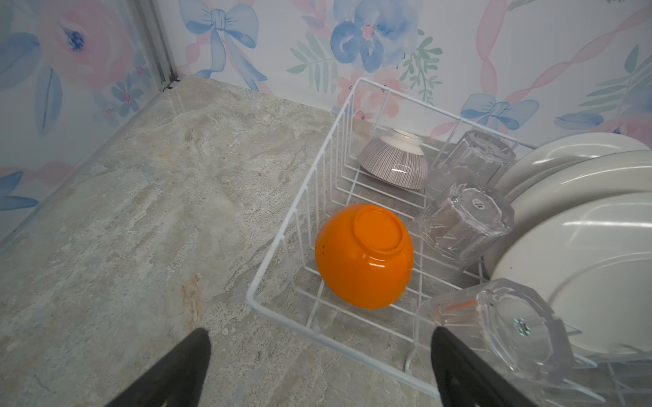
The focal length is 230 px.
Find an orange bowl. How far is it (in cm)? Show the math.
Pixel: (363, 248)
Opposite edges: (317, 236), (411, 273)
Size in pixels = √((411 - 317)² + (273 - 236)²) = 101 px
Real size ≈ 8.8 cm
Distance = focal length × real size / size in pixels = 230 × 8.8 / 101 = 20.0 cm
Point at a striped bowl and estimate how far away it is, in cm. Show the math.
Pixel: (392, 157)
Opposite edges: (365, 146), (427, 168)
Size in pixels = √((427 - 365)² + (168 - 146)²) = 66 px
Real size ≈ 9.8 cm
Distance = focal length × real size / size in pixels = 230 × 9.8 / 66 = 34.2 cm
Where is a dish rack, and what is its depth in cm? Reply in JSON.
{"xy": [288, 294], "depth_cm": 25.6}
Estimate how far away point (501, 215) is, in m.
0.22
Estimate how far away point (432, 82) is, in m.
0.45
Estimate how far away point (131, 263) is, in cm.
24.7
